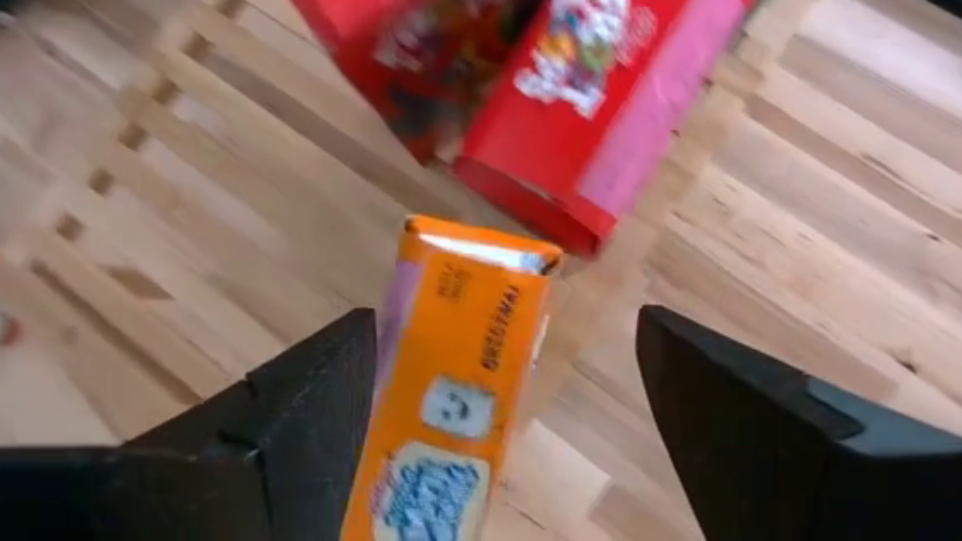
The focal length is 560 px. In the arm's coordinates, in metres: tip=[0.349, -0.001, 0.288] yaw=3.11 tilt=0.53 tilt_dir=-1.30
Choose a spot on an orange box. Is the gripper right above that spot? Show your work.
Orange box: at (478, 259)
Going straight down, the gripper lands at: (517, 328)
Error right in the picture ≈ -0.008 m
Error up in the picture ≈ 0.015 m
Picture right, in the arm's axes = (cos(yaw), sin(yaw)) = (cos(3.11), sin(3.11)) = (-1.000, 0.032)
Picture up, in the arm's axes = (-sin(yaw), cos(yaw)) = (-0.032, -1.000)
Move = error right × picture right + error up × picture up = -0.008 × (-1.000, 0.032) + 0.015 × (-0.032, -1.000) = (0.008, -0.015) m
Target = tip + move = (0.349, -0.001) + (0.008, -0.015) = (0.357, -0.016) m
Length of the move = √(0.008² + (-0.015)²) = 0.017 m
Lined up (within 0.02 m)? 0.017 < 0.02, so yes
